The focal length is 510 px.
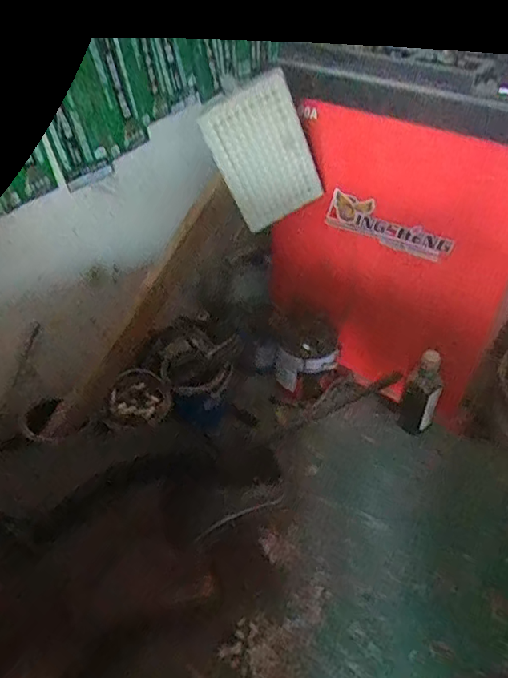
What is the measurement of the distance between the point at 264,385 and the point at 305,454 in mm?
277

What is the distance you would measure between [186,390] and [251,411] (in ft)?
0.582

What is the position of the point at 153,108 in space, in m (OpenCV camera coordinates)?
(-0.221, -0.506, 1.121)

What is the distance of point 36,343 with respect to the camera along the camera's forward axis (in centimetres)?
113.3

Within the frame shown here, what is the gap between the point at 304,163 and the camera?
115.0 centimetres

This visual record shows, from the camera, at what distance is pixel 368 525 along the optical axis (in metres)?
1.137

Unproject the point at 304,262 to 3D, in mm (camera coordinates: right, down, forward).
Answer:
(140, -214, 1427)

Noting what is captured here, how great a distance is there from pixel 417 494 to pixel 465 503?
0.339 feet

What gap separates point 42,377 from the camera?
114.6cm

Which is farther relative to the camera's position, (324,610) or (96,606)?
(324,610)

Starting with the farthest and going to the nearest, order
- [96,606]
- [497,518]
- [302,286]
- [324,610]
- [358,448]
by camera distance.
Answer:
[302,286] > [358,448] > [497,518] > [324,610] > [96,606]

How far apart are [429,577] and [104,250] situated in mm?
999

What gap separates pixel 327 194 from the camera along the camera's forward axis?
48.09 inches

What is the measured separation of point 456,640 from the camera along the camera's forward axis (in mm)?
946

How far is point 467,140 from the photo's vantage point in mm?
882

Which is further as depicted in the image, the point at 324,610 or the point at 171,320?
the point at 171,320

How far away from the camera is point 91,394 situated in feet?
4.035

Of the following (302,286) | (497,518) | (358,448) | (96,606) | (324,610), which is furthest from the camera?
(302,286)

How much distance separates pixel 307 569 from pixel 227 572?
0.540ft

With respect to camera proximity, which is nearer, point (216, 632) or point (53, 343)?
point (216, 632)

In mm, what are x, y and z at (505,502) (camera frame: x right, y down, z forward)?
(559, 365, 1134)

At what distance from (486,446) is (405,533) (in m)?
0.301

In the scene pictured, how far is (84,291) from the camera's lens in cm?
119.5
